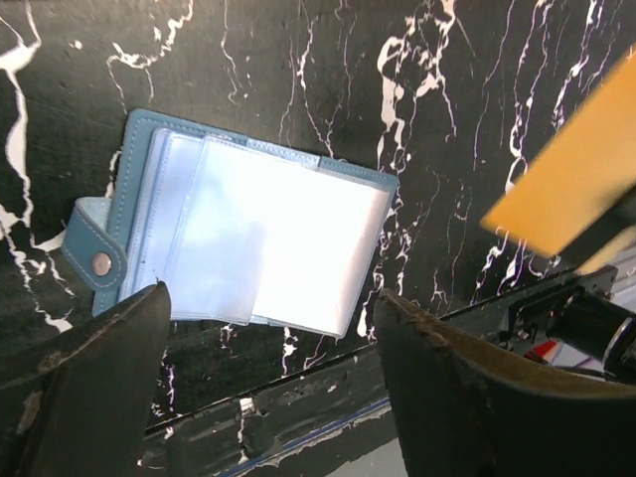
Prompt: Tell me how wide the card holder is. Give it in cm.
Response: A gripper closing on the card holder needs an opening of about 9.9 centimeters.

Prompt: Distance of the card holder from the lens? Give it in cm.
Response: The camera is separated from the card holder by 23.4 centimeters.

